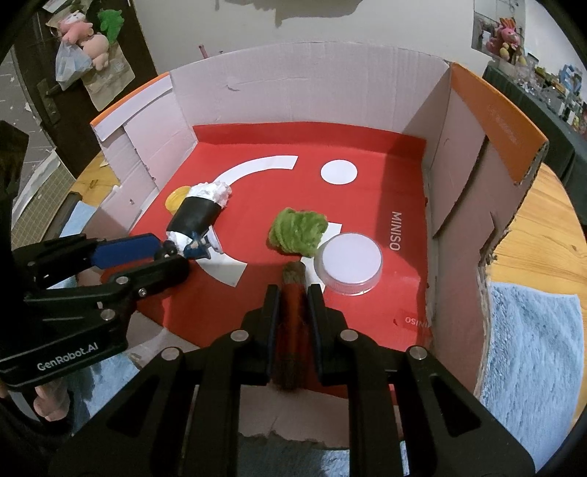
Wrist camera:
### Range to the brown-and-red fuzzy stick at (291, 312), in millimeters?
Maybe 111 mm.

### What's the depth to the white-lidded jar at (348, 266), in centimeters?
Its depth is about 12.6 cm.

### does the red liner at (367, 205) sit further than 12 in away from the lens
No.

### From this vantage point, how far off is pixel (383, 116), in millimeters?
Close to 165 mm.

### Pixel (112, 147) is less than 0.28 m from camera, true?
Yes.

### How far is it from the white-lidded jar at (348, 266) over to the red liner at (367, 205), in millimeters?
62 mm or so.

